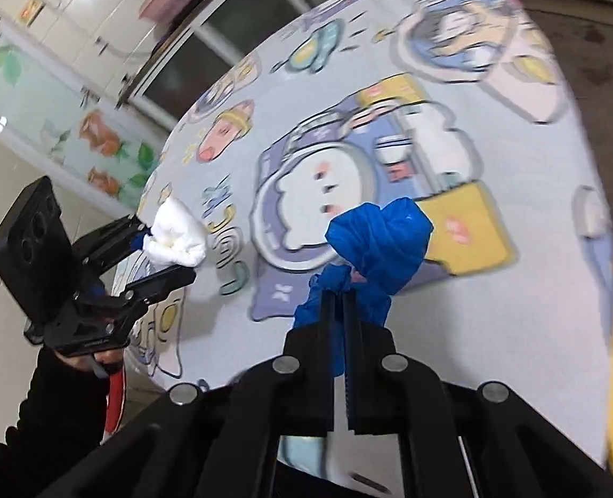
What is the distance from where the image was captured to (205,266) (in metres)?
0.42

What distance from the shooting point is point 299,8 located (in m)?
1.38

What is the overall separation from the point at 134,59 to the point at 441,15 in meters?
1.98

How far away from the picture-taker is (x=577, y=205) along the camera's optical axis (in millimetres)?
173

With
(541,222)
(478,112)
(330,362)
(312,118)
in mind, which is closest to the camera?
(330,362)

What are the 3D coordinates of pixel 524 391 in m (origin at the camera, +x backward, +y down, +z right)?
(-0.150, 0.090, 0.126)

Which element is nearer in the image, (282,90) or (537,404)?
(537,404)

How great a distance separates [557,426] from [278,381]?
17.5 cm

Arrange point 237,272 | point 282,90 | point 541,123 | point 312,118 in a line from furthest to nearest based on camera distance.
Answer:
point 282,90, point 312,118, point 237,272, point 541,123

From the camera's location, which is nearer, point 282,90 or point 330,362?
point 330,362

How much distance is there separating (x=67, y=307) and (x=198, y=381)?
0.17 metres

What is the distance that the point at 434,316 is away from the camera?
0.676 feet

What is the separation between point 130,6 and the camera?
1.38 meters

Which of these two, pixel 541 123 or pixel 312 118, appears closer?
pixel 541 123

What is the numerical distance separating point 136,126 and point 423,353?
7.501 feet

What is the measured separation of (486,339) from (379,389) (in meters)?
0.14

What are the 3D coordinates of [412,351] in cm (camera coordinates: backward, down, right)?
(-20.6, 7.0, 7.0)

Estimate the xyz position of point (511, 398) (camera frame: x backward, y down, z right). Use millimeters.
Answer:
(-63, 39, 49)

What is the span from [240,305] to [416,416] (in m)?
0.30

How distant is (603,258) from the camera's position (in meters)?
0.15

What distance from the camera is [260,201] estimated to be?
0.40 m

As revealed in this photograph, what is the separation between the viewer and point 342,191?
0.32m

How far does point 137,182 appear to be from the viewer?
211.5 centimetres
